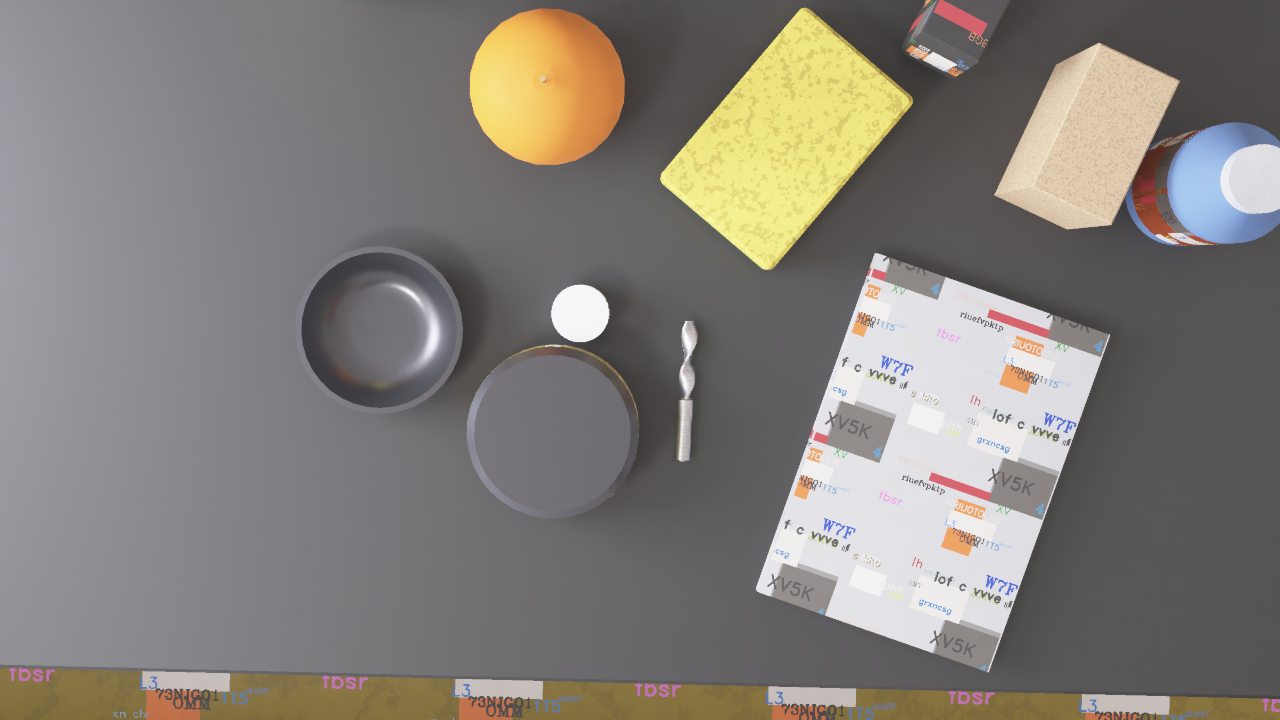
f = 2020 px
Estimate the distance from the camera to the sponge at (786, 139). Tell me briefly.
The depth is 39.0 inches.
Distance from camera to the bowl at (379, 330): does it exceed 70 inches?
Nope
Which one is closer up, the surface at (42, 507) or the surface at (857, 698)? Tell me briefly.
The surface at (42, 507), it seems.
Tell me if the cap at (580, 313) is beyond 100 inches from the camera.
Nope
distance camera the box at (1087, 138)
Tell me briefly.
About 36.3 inches from the camera.
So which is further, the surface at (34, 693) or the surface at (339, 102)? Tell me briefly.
My answer is the surface at (34, 693).
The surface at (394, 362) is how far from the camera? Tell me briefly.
The camera is 40.2 inches from the surface at (394, 362).
